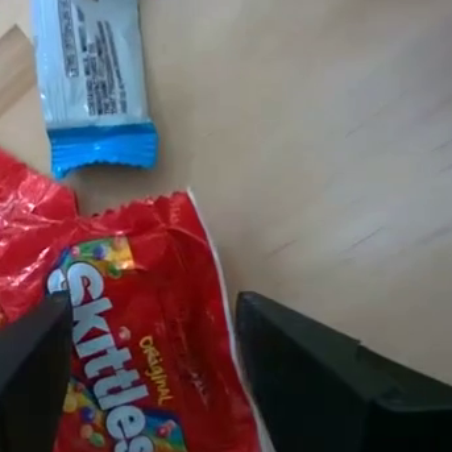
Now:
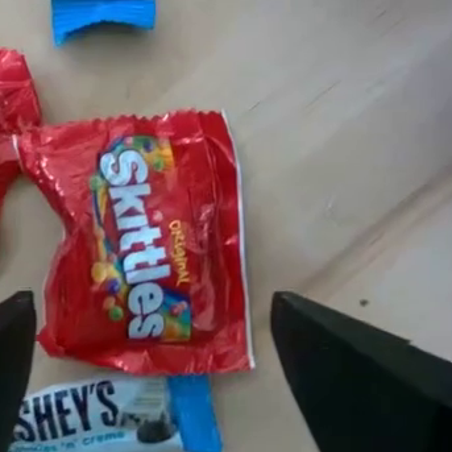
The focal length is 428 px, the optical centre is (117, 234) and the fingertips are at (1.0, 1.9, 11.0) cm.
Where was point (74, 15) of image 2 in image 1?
[71, 153]
